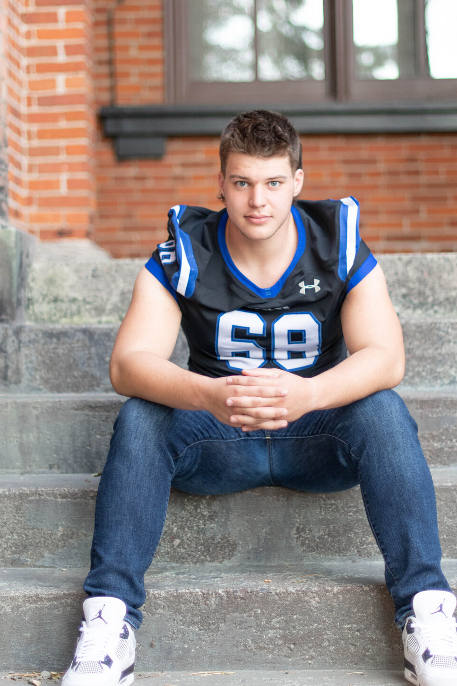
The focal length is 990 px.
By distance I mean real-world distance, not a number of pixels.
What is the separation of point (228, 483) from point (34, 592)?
0.50 m

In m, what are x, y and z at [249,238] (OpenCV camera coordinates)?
(0.05, -0.25, 2.41)

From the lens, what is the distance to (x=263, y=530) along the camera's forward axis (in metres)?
2.49

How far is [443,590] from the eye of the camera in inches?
83.5

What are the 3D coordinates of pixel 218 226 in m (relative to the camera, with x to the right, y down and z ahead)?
(-0.03, -0.29, 2.48)

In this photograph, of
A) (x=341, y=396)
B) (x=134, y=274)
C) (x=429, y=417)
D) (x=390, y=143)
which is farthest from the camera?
(x=390, y=143)

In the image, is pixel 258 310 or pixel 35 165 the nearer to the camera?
pixel 258 310

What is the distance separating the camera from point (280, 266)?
2421 millimetres

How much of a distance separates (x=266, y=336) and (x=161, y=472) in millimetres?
427

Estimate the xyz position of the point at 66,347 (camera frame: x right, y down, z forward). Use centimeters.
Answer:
(-50, 1, 310)

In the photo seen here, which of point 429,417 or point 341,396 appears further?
point 429,417

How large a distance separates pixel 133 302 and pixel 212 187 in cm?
301

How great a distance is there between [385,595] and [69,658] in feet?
2.34

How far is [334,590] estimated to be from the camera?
2249 millimetres

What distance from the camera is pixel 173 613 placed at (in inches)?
89.0

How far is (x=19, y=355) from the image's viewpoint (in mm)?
3122

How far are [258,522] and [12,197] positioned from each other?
6.17 feet

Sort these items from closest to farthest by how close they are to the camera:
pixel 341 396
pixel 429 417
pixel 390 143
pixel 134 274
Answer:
pixel 341 396 → pixel 429 417 → pixel 134 274 → pixel 390 143

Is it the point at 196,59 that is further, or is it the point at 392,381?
the point at 196,59

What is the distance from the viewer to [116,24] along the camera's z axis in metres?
5.30

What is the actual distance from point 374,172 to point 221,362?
313cm

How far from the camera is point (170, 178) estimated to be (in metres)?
5.35

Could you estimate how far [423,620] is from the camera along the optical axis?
6.82ft
